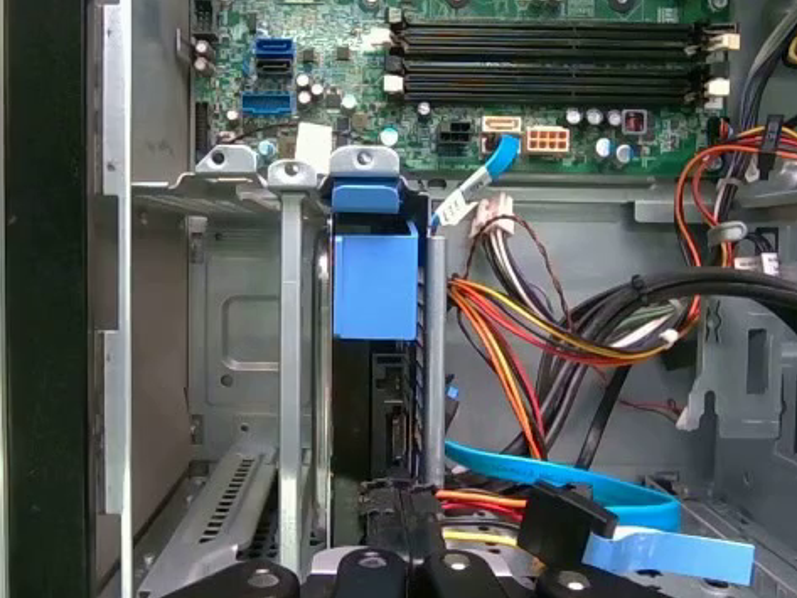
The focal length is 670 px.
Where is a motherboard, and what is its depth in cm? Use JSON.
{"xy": [427, 9], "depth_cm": 30.6}
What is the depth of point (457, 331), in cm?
32.3
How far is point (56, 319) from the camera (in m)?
0.153
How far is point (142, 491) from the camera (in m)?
0.234
